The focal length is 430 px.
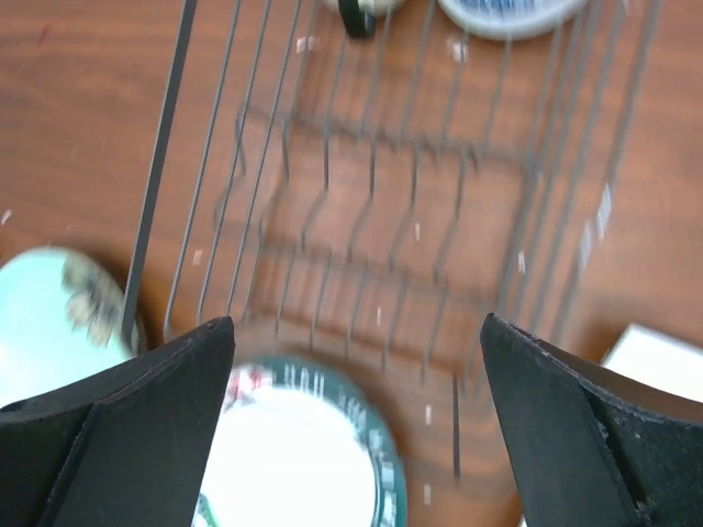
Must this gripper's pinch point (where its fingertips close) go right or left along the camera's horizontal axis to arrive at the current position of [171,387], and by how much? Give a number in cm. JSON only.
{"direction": "left", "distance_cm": 4.2}

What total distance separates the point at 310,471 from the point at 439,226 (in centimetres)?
22.1

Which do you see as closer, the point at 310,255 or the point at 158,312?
the point at 310,255

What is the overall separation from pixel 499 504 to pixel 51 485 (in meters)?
0.339

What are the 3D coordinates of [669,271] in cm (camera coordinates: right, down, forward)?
(21.5, 0.1, 29.7)

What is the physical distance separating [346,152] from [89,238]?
0.271m

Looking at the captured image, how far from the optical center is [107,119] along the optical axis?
0.412 m

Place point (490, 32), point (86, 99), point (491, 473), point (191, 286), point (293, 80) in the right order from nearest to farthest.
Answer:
point (490, 32)
point (491, 473)
point (293, 80)
point (191, 286)
point (86, 99)

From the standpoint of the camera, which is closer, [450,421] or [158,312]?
[450,421]

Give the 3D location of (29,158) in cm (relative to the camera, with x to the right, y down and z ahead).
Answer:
(-33.9, -11.4, 43.7)

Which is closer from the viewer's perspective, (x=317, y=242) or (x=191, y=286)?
(x=317, y=242)

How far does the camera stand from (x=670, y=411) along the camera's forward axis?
65 millimetres

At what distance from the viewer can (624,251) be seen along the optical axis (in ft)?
0.996

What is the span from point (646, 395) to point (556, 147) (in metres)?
0.277

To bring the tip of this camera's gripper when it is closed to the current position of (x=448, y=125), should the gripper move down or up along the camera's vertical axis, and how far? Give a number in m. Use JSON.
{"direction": "up", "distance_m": 0.129}

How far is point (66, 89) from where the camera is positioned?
1.389ft

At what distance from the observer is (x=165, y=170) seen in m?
0.396

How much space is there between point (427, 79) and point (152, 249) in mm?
286

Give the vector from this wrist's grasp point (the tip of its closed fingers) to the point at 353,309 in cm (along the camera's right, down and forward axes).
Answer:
(-0.4, 1.4, 20.4)

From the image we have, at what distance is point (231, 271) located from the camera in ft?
1.250

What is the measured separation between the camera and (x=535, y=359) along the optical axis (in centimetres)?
10.2

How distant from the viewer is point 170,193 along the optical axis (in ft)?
1.296

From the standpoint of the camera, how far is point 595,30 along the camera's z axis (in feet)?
1.002

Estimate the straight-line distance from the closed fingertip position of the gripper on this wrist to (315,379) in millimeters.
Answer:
196

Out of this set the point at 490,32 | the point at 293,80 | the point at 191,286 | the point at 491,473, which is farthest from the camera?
the point at 191,286

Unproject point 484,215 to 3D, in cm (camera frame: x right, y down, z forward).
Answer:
(9.4, -4.1, 32.7)

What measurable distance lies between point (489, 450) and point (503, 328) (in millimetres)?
243
